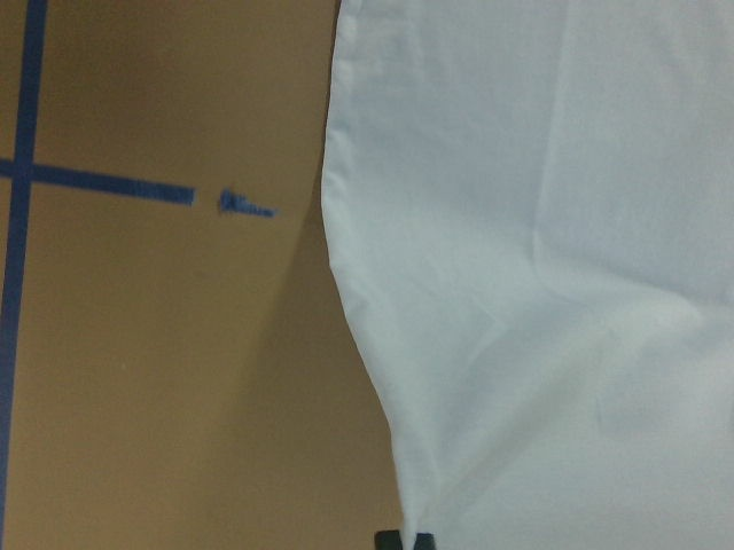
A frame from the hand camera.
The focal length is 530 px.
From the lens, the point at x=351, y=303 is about thirty-two centimetres away.
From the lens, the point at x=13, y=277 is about thirty centimetres away.
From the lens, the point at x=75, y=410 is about thirty-two centimetres away.
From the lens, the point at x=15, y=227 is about thirty centimetres away.
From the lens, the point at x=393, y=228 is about thirty-two centimetres away.
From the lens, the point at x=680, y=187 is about thirty-five centimetres away.
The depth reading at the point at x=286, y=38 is thirty centimetres.
